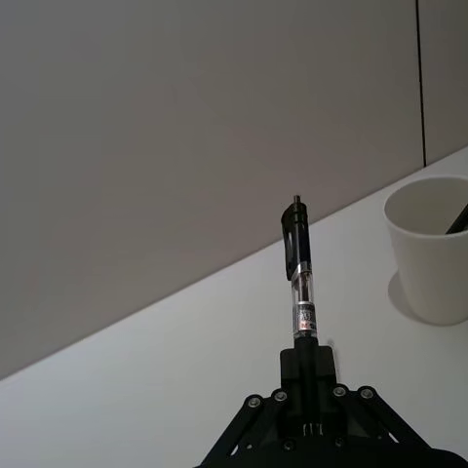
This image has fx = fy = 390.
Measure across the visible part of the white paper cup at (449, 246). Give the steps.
Real size ≈ 12.2 cm
Edges: (433, 177), (467, 317)
Size in pixels = √((467 − 433)² + (317 − 177)²) = 144 px
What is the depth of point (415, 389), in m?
0.281
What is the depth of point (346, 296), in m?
0.359
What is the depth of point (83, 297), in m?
0.431
